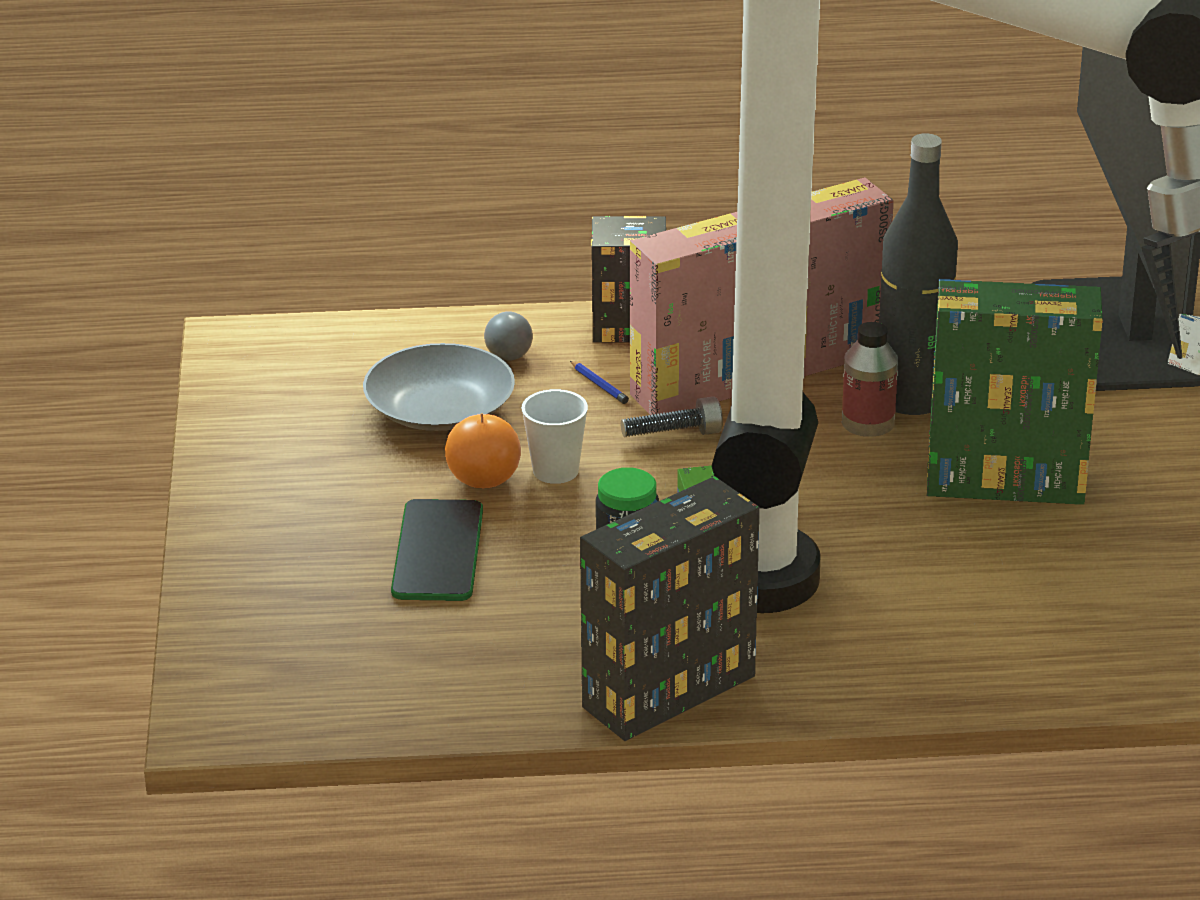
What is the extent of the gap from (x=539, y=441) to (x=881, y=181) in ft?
6.562

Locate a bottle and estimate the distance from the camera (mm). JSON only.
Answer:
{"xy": [870, 383], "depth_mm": 3120}

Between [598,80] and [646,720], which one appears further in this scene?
[598,80]

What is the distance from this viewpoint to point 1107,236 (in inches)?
188.59

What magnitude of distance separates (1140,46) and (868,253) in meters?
0.686

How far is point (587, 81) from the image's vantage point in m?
5.246

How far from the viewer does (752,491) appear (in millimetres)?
2837

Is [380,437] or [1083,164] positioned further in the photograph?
[1083,164]

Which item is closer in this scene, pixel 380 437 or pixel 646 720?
pixel 646 720

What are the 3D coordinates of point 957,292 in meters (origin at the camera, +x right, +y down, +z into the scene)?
(0.346, -0.153, 2.974)

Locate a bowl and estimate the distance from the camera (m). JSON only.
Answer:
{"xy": [438, 385], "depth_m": 3.236}

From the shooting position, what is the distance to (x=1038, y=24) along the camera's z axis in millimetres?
2569

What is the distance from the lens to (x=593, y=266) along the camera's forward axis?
326.0 centimetres

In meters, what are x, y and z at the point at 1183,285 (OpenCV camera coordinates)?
(0.571, -0.161, 3.005)

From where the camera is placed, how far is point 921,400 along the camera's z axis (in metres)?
3.180

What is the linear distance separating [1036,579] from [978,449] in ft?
0.510

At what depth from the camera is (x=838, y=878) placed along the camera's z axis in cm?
355.0

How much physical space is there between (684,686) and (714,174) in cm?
230.2

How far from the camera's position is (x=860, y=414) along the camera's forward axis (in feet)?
10.314
